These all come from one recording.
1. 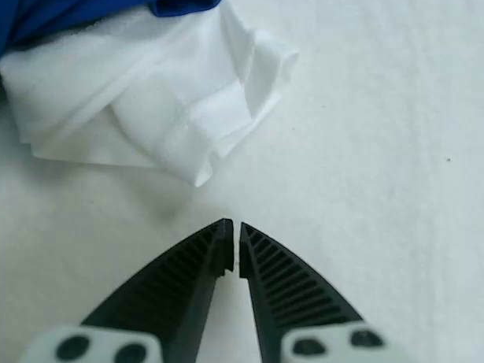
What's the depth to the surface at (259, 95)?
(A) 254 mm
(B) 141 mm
B
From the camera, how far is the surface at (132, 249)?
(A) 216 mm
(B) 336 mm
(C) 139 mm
C
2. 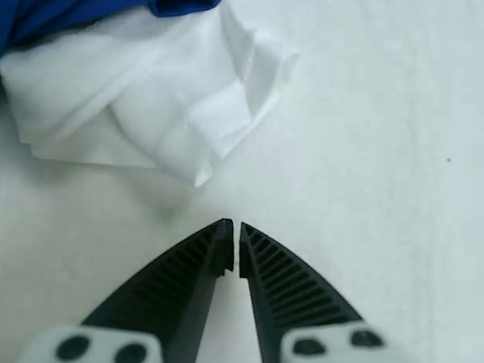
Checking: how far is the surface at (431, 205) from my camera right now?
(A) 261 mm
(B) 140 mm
B
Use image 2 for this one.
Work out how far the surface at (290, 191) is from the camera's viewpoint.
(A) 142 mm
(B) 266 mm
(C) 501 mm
A
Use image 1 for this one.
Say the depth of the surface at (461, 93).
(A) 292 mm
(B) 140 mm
B
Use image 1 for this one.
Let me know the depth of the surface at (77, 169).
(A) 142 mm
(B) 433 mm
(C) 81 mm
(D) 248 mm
A
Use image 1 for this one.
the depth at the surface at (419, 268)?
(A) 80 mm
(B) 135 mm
B
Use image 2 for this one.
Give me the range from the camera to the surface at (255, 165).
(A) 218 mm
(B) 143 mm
B
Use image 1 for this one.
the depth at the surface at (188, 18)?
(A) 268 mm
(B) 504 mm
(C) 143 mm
C
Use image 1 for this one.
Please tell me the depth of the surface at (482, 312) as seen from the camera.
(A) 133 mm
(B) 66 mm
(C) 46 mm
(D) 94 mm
A
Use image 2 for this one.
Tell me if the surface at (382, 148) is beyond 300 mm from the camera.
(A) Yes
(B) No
B
